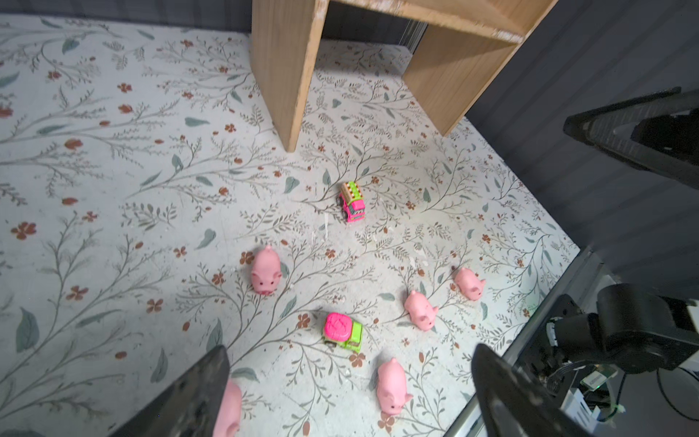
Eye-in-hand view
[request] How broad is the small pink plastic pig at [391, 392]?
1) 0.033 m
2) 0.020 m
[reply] 1
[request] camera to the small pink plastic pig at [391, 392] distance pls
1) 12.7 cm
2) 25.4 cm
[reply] 2
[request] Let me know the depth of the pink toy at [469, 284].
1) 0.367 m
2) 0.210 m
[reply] 1
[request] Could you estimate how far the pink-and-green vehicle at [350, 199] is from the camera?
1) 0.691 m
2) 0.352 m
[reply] 2
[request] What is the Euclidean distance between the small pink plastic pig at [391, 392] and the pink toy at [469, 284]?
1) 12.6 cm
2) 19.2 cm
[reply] 2
